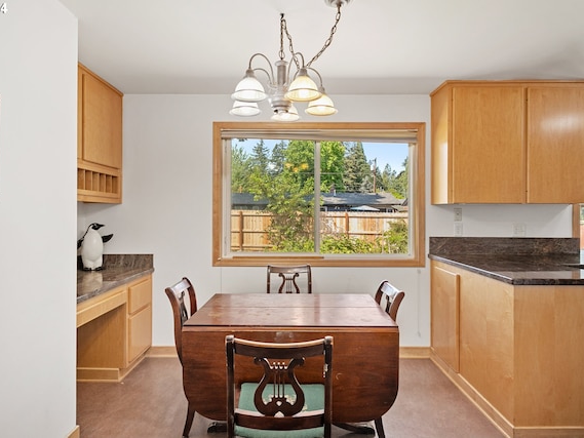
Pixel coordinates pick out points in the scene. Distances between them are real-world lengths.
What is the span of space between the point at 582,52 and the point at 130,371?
3992mm

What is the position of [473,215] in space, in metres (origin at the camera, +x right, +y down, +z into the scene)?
(1.61, -0.03, 3.59)

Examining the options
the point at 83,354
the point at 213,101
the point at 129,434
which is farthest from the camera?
the point at 213,101

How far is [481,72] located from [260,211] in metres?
2.13

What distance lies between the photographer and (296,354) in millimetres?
1420

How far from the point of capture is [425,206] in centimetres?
362

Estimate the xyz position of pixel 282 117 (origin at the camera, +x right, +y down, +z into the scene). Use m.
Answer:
(-0.05, -0.55, 2.18)

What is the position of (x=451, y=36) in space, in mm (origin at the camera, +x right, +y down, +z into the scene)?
(958, -1101, 2436)

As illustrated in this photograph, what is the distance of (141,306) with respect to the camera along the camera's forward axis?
337 centimetres

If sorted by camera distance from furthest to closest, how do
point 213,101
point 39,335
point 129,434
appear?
point 213,101 → point 129,434 → point 39,335

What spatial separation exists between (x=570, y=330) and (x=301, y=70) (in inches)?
78.6

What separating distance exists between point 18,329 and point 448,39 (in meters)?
2.75

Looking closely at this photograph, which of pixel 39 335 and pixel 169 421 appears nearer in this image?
pixel 39 335

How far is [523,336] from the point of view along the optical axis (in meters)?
2.22

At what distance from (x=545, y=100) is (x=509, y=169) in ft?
2.00

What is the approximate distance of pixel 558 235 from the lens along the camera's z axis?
357 centimetres

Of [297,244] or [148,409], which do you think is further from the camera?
[297,244]

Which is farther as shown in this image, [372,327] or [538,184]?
[538,184]

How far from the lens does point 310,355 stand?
1.44 meters

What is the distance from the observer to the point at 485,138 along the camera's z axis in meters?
3.15

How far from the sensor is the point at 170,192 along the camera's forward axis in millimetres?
3636

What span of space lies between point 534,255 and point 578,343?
57.2 inches

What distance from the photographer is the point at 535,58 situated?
2.78 m
